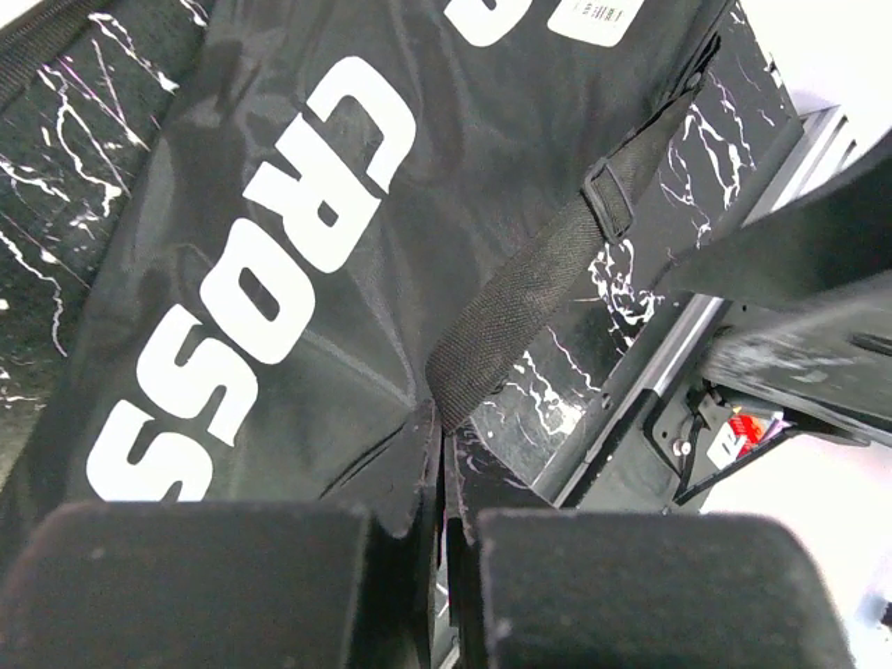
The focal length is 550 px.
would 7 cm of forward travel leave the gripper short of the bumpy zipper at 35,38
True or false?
True
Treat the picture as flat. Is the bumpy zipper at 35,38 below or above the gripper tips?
Above
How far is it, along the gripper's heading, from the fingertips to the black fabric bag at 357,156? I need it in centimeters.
19.0 cm
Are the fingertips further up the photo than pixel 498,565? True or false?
True
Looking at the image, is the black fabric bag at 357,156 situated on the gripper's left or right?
Left
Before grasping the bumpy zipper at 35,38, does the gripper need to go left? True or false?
True
